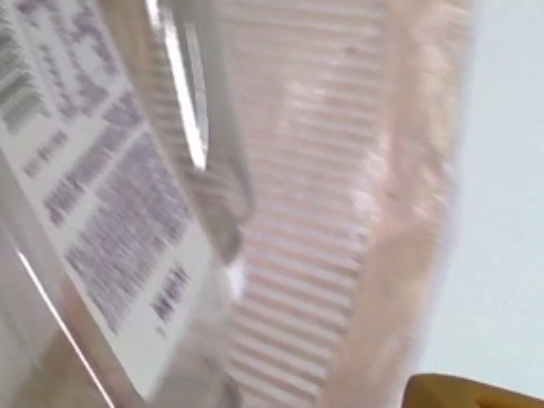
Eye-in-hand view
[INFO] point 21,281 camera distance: 14 centimetres
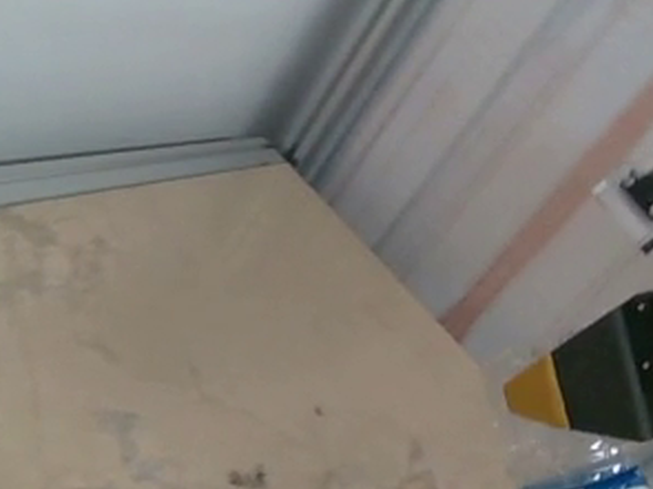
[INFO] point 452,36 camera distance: 85 centimetres
